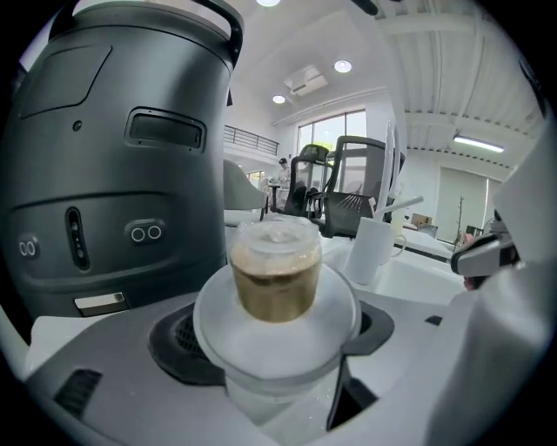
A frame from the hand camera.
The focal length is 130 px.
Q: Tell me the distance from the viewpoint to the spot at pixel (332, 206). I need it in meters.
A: The z-distance from the camera to the spot at pixel (332, 206) is 0.775 metres.
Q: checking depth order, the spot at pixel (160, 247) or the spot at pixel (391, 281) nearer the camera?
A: Comparing the spot at pixel (160, 247) and the spot at pixel (391, 281), the smaller distance from the camera belongs to the spot at pixel (160, 247).
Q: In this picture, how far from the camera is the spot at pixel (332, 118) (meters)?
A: From the viewpoint of this photo, the spot at pixel (332, 118) is 4.486 metres away.
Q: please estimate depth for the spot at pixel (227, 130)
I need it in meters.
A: In camera coordinates, the spot at pixel (227, 130) has a depth of 4.824 metres.
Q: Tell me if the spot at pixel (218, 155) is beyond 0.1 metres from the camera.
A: Yes.
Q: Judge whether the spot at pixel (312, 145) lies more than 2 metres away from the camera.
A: No.
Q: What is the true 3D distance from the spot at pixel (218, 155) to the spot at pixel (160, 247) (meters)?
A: As the crow flies, the spot at pixel (218, 155) to the spot at pixel (160, 247) is 0.209 metres.
